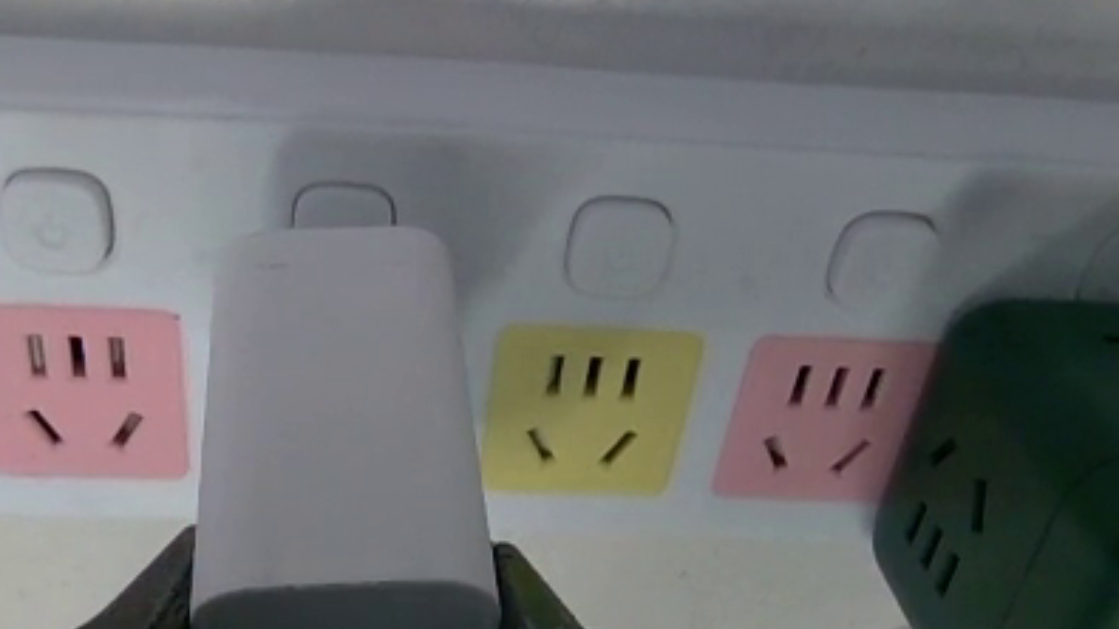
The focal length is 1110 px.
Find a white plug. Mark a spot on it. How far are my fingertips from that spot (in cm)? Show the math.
Where the fingertips would meet: at (365, 561), depth ≈ 14.9 cm
White plug: at (347, 613), depth ≈ 11.2 cm
Ahead = object depth − fingertip depth = 11.2 − 14.9 = -3.7 cm
Right of the fingertips ≈ 0.0 cm
Down from the fingertips ≈ 0.1 cm
Total distance = √(ahead² + right² + down²) = √((-3.7)² + 0.0² + 0.1²) = 3.7 cm
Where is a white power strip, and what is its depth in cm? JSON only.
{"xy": [26, 208], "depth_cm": 15.8}
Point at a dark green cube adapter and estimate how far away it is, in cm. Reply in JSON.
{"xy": [1097, 534], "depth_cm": 13.9}
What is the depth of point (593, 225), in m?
0.164
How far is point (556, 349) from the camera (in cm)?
17.7
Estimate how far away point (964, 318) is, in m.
0.176
